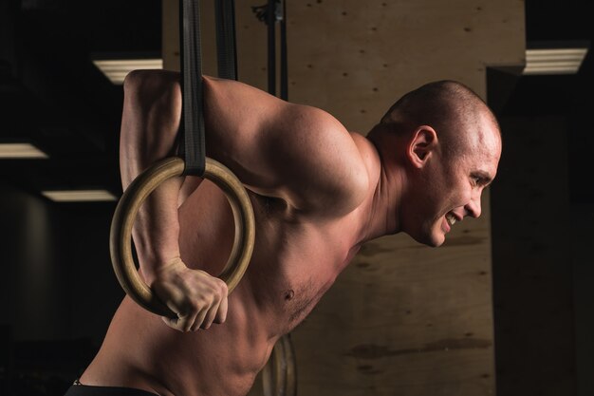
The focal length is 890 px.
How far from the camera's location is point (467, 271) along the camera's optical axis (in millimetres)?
2992

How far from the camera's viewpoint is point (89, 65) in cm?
584

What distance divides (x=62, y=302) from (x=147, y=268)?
431 inches

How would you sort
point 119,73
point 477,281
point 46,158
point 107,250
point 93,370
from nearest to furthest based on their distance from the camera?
point 93,370 → point 477,281 → point 119,73 → point 46,158 → point 107,250

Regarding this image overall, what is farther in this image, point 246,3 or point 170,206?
point 246,3

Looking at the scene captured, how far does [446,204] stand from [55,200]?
10.3 metres

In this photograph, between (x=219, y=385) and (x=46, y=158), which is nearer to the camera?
(x=219, y=385)

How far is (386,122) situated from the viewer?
5.03 ft

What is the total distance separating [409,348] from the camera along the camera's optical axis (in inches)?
117

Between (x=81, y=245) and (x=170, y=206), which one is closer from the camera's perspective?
(x=170, y=206)

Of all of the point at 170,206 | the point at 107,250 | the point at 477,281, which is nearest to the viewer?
the point at 170,206

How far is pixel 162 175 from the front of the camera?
1.04 metres

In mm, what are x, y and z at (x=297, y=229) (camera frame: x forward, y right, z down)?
(1347, 1, 47)

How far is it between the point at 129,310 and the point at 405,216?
0.49 meters

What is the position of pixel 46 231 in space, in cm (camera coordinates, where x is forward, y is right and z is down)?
(1105, -311, 41)

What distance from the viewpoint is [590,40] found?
5250mm

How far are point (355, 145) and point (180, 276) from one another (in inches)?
13.9

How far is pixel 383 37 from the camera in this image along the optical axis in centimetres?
311

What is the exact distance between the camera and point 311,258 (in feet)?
4.60

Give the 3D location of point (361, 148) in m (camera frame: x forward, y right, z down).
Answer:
(1.44, 0.10, -0.08)

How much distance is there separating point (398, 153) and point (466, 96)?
0.15m

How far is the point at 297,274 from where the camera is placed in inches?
55.0

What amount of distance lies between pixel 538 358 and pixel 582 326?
4779mm
